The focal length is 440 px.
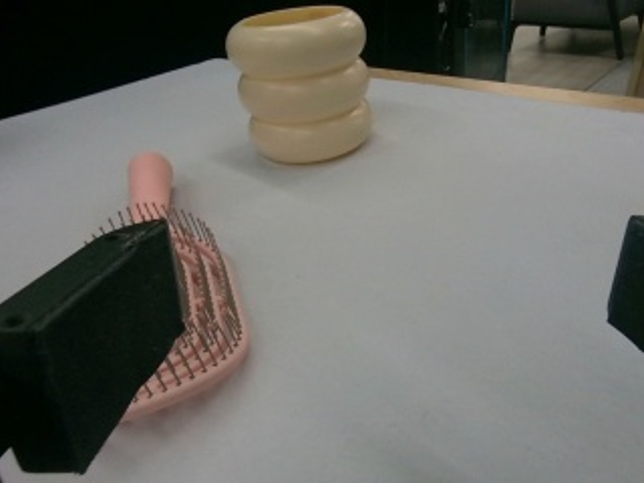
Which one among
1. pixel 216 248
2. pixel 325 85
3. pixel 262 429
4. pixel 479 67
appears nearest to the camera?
pixel 262 429

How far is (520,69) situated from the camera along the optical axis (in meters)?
2.825

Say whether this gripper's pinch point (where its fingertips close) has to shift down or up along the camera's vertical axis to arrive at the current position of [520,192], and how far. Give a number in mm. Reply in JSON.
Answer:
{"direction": "up", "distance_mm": 37}

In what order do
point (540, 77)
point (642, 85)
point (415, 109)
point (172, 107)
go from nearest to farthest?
point (415, 109)
point (172, 107)
point (642, 85)
point (540, 77)

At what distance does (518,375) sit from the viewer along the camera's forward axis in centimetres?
15.8

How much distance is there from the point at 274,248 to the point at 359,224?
0.052 metres

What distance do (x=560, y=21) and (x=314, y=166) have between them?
3.368m

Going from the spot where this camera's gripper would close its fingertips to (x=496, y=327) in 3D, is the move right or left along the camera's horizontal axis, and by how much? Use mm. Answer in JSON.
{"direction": "right", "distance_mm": 54}

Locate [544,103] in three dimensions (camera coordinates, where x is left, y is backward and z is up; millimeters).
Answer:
(-203, -381, 126)

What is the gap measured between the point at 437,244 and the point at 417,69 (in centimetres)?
150.6

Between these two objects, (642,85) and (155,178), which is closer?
(155,178)

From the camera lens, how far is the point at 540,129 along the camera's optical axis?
1.098ft

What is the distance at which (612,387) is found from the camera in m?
0.146

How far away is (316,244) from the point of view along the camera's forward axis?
0.826 feet

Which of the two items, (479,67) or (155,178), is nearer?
(155,178)

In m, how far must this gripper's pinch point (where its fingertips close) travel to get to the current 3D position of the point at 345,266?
0.121

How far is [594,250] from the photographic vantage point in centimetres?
20.6

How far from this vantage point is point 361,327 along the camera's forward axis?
0.194 meters

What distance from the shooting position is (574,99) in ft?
1.416

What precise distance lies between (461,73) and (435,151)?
1.496m

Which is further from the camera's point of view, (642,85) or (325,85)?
(642,85)

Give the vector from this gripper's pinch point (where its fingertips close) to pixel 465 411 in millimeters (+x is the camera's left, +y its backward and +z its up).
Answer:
(-32, -40, -54)

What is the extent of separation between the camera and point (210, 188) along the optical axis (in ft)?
1.093

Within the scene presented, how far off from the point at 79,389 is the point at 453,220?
21.9cm

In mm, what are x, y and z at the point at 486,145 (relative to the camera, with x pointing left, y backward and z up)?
(-127, -327, 74)

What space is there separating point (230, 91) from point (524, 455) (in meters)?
0.514

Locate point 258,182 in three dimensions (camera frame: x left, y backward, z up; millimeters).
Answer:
(46, -330, 44)
